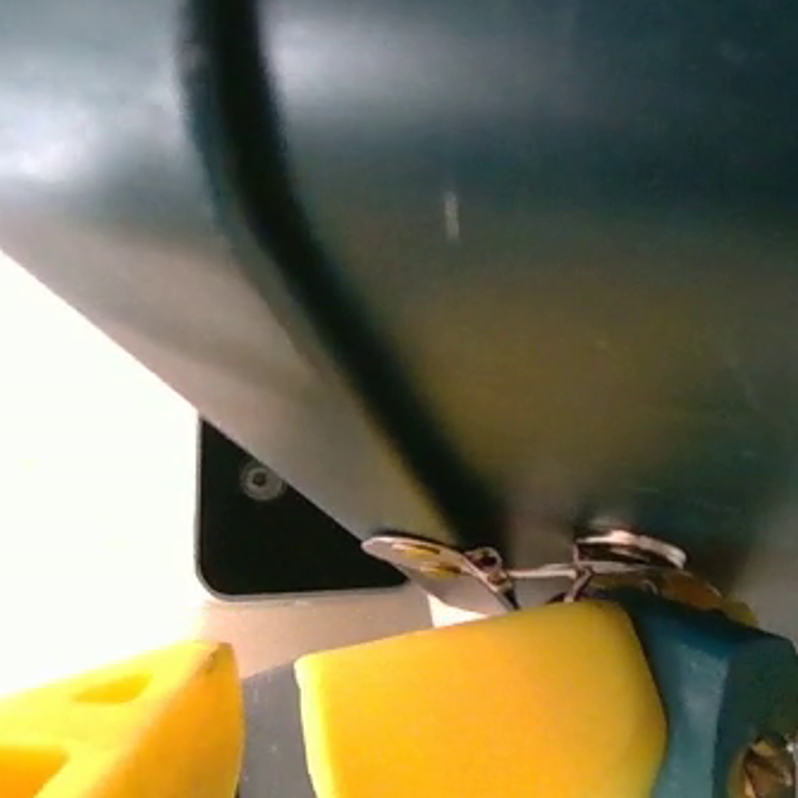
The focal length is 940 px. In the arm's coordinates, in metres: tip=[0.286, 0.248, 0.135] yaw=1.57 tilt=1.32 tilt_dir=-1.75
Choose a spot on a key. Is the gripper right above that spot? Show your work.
Key: at (694, 706)
Going straight down, the gripper lands at: (529, 687)
Error right in the image ~ 0.012 m
Error up in the image ~ 0.005 m, after correcting for the viewing angle (in raw pixels, the point is below the landing spot)
Image right, in the arm's axes = (cos(yaw), sin(yaw)) = (cos(1.57), sin(1.57)) = (0.001, 1.000)
Image up, in the arm's axes = (-sin(yaw), cos(yaw)) = (-1.000, 0.001)
Move = error right * image right + error up * image up = 0.012 * (0.001, 1.000) + 0.005 * (-1.000, 0.001) = (-0.005, 0.012) m
New position = tip + move = (0.286, 0.248) + (-0.005, 0.012) = (0.281, 0.260) m
Distance to move = sqrt((-0.005)**2 + 0.012**2) = 0.013 m
Lined up (within 0.02 m)? 0.013 < 0.02, so yes
